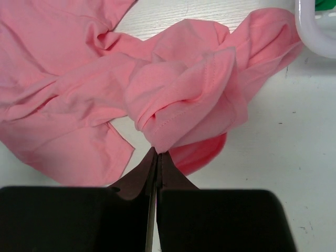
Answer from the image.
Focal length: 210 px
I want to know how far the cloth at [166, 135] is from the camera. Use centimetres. It's about 13.9 centimeters away.
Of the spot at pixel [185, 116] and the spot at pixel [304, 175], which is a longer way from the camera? I'd go with the spot at pixel [304, 175].
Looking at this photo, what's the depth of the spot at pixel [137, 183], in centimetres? The depth is 8.2 centimeters.
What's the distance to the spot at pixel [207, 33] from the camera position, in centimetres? About 27.2 centimeters from the camera.
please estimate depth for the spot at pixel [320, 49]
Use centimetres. 16.7 centimeters, roughly.
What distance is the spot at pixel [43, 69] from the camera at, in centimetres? That's 35.0 centimeters.
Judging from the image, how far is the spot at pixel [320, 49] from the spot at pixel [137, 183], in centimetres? Roughly 18.4 centimeters.
